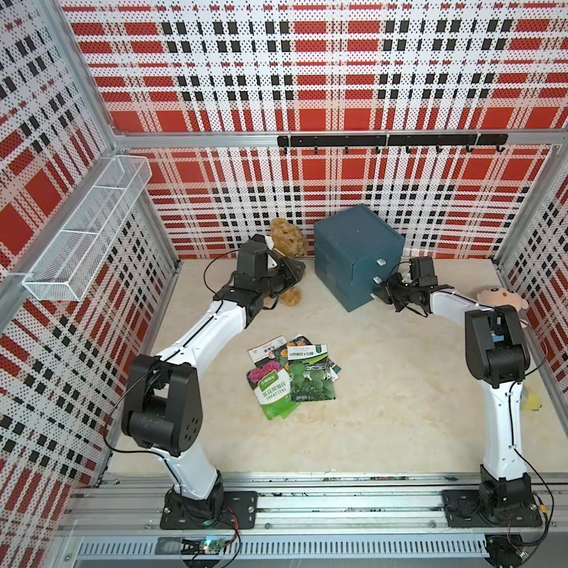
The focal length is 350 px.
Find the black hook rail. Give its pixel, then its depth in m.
(500, 140), 0.909 m
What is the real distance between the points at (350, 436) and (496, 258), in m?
0.848
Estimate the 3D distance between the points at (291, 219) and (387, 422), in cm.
70.2
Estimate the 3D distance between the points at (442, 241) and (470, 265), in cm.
13.0
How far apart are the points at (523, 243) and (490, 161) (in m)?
0.324
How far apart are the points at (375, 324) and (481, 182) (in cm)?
53.5
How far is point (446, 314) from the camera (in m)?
0.773
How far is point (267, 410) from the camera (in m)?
0.889
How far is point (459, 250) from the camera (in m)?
1.260
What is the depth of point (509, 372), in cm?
61.8
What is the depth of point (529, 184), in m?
1.048
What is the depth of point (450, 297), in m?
0.766
